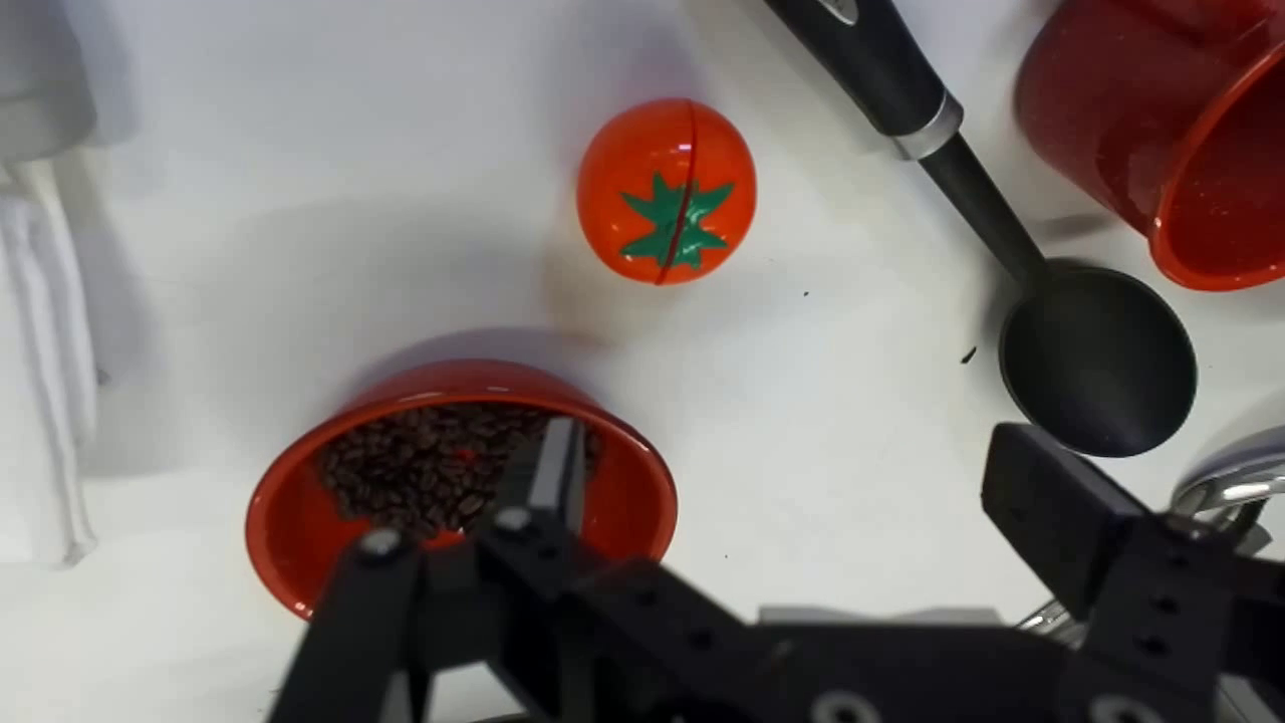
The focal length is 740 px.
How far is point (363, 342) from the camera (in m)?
0.29
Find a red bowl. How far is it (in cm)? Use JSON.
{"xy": [301, 535], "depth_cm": 31.4}
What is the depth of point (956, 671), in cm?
8.9
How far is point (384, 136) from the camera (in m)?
0.24
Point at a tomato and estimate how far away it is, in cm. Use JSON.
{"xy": [667, 189], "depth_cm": 21.8}
